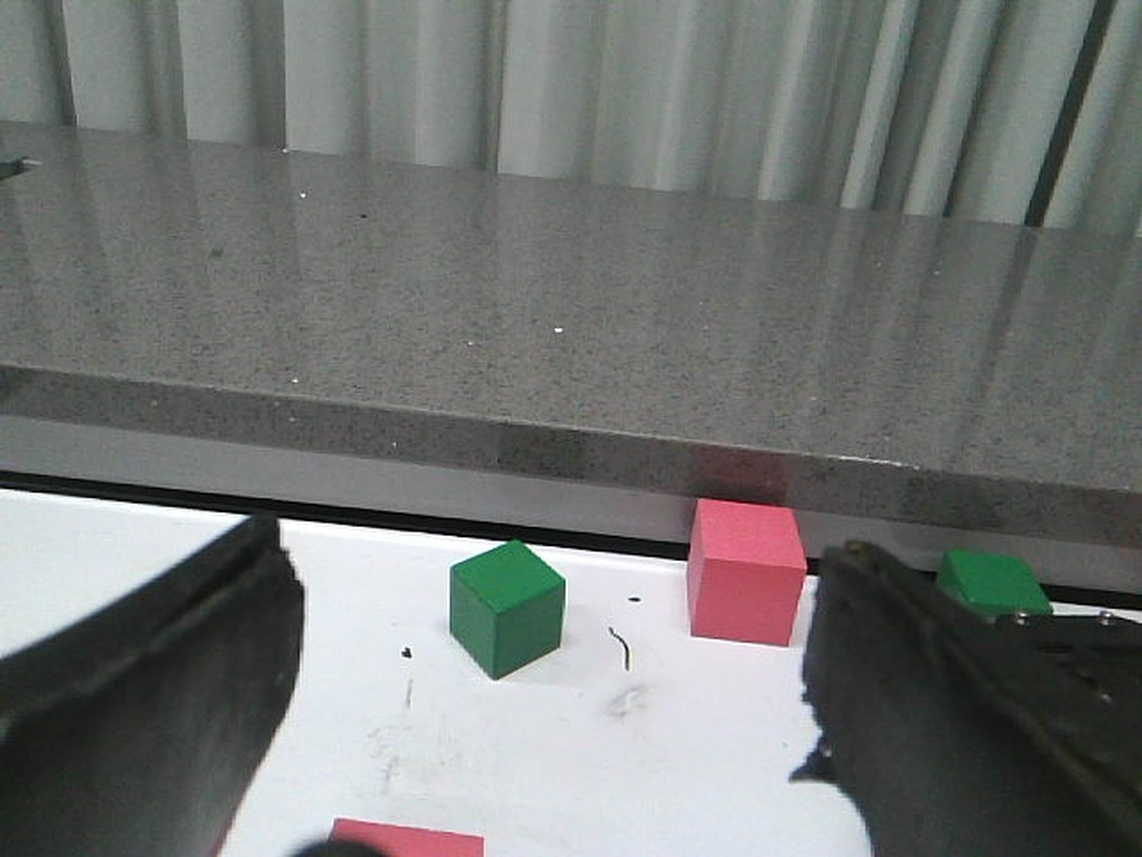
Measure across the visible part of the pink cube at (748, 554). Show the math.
True size ≈ 8.4 cm
Opposite edges: (739, 641), (754, 503)
Size in the image = √((754 - 739)² + (641 - 503)²) = 139 px
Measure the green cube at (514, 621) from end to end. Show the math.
True size ≈ 6.6 cm
Opposite edges: (482, 555), (534, 660)
Size in the image = √((534 - 482)² + (660 - 555)²) = 117 px
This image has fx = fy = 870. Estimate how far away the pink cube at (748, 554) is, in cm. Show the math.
Depth = focal length × true size / size in the image = 870 × 8.4 / 139 = 52.6 cm
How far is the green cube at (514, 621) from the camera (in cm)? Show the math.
Depth = focal length × true size / size in the image = 870 × 6.6 / 117 = 49.1 cm
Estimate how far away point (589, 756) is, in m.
0.449
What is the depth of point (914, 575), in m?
0.094
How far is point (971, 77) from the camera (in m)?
1.036
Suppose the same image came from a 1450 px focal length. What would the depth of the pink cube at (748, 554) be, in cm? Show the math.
Depth = focal length × true size / size in the image = 1450 × 8.4 / 139 = 87.6 cm
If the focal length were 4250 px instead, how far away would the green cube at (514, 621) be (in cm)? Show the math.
Depth = focal length × true size / size in the image = 4250 × 6.6 / 117 = 239.7 cm
